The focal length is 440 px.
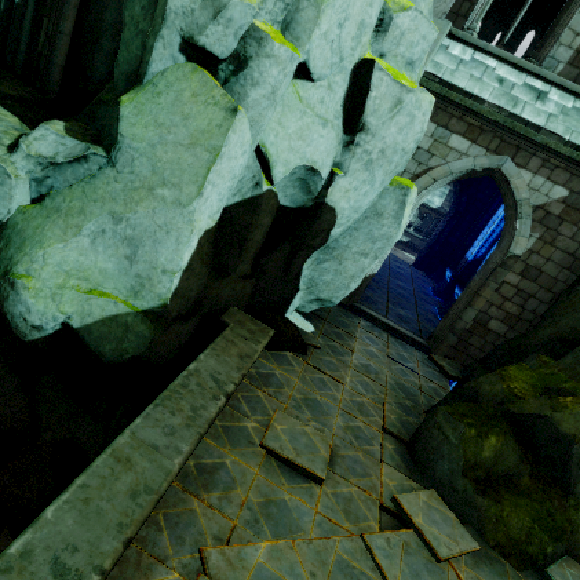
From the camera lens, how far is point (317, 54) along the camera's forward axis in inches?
285

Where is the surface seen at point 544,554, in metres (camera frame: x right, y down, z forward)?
(3.88, 4.09, 7.05)

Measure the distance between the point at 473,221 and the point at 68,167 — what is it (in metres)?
20.6

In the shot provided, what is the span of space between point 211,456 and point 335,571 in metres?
2.02

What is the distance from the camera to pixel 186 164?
20.9ft

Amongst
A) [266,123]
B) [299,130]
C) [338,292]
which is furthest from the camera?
[338,292]

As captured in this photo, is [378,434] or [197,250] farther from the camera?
[378,434]

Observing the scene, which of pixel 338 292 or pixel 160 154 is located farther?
pixel 338 292

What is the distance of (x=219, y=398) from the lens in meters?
5.75

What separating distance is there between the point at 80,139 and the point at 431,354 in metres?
10.6

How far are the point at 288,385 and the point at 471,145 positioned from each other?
318 inches

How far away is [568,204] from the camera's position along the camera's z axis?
11.9m

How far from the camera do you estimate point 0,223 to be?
676cm

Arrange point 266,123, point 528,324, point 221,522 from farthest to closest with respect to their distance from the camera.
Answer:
point 528,324
point 266,123
point 221,522

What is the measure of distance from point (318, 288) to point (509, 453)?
5.05m

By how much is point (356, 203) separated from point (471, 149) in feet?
15.1

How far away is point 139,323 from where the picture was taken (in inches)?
250

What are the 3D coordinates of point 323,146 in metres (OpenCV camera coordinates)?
(0.55, -2.59, 8.28)

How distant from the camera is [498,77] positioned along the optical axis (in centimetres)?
1175

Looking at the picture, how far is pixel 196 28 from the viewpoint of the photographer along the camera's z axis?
6.29 m

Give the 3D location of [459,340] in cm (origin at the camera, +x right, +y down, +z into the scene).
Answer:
(486, 153, 1339)

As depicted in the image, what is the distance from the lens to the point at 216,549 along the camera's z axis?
459 cm

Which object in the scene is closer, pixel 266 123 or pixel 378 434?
pixel 266 123
